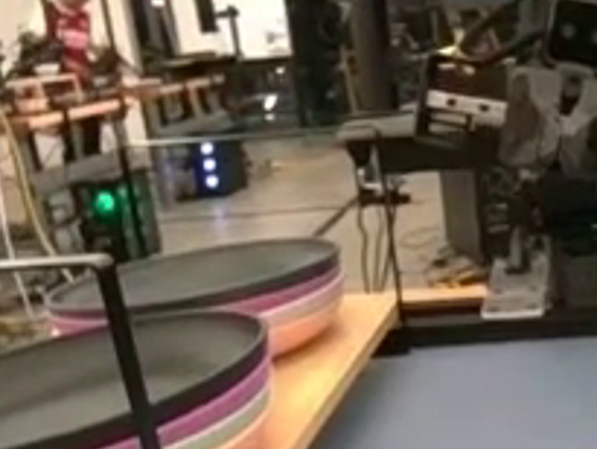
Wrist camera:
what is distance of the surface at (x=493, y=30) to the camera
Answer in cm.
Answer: About 69.8 cm.
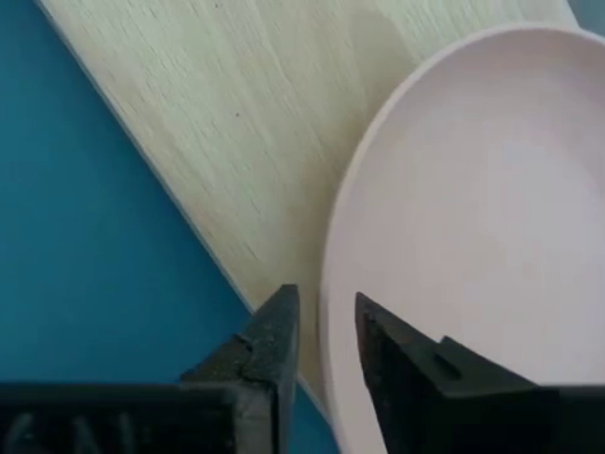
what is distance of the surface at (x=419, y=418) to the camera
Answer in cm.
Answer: About 6.7 cm.
